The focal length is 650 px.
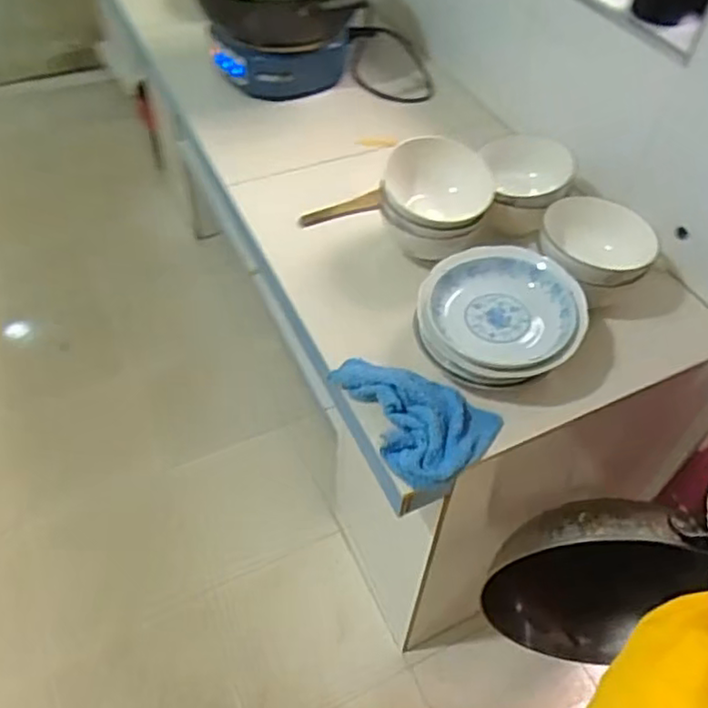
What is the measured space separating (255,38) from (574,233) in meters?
0.67

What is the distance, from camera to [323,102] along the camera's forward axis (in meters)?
1.26

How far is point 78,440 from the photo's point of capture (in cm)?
170.8

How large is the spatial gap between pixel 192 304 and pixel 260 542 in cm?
75.8

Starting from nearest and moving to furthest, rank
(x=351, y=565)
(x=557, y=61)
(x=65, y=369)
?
(x=557, y=61) < (x=351, y=565) < (x=65, y=369)

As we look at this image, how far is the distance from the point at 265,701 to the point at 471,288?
0.88 meters

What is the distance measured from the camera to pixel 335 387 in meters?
0.81

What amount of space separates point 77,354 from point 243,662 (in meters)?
0.99

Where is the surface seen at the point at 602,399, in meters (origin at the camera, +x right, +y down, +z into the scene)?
(0.311, 0.057, 0.813)

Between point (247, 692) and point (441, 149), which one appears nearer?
point (441, 149)

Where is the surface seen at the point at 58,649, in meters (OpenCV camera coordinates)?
(-0.549, 0.548, 1.253)

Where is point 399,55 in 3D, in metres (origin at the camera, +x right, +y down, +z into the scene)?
(0.093, -0.616, 1.319)

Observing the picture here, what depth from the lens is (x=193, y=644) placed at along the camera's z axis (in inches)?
50.57

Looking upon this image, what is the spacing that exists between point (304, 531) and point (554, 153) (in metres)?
0.92

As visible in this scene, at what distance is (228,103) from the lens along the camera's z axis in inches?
47.46

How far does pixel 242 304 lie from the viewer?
188.3 cm

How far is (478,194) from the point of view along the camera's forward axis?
100.0cm

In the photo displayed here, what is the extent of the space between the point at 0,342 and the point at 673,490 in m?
1.75

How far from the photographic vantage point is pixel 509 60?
1128 mm

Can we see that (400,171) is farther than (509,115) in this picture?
No

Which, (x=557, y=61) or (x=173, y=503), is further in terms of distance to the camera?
(x=173, y=503)

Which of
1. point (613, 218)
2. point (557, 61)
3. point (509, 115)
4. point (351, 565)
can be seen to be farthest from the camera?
point (351, 565)

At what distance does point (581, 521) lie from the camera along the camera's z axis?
27.11 inches
